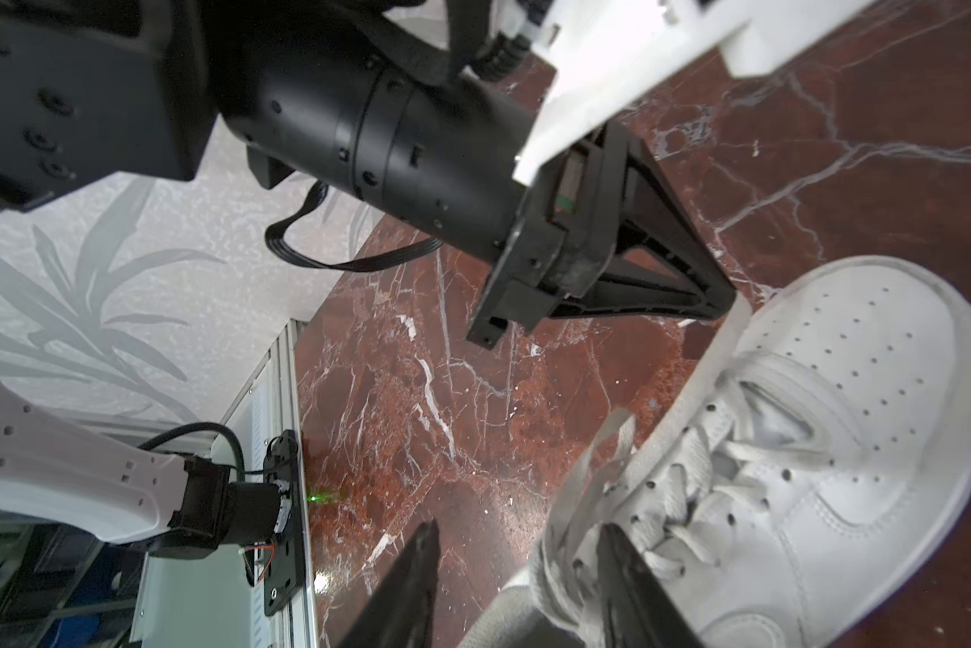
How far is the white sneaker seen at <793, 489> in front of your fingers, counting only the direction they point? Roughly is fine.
About 4 centimeters along the axis.
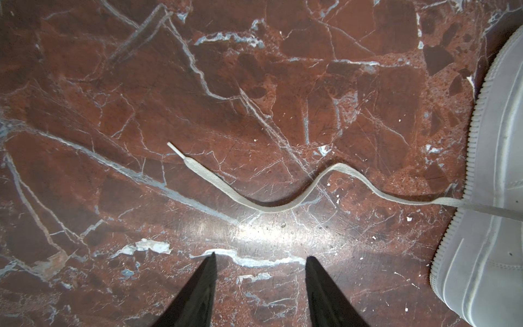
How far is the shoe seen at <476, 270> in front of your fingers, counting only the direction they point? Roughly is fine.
About 5 centimeters along the axis.
